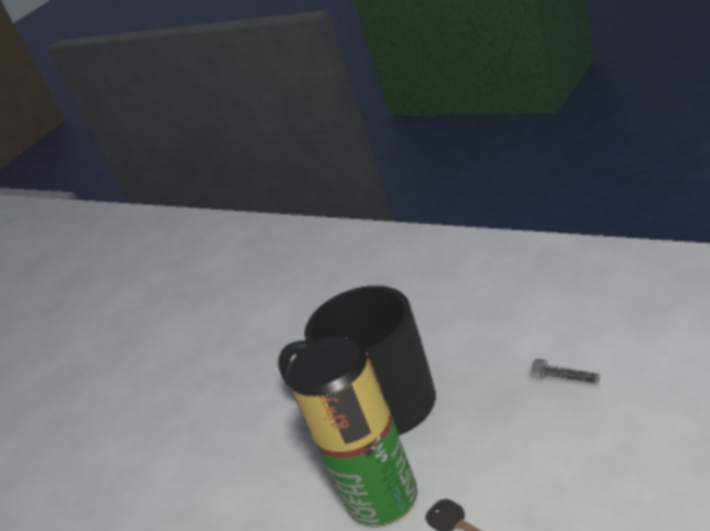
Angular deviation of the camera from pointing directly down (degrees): 57
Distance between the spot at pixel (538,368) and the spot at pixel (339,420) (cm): 19.1
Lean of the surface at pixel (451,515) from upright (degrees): 89
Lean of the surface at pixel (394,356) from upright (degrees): 1
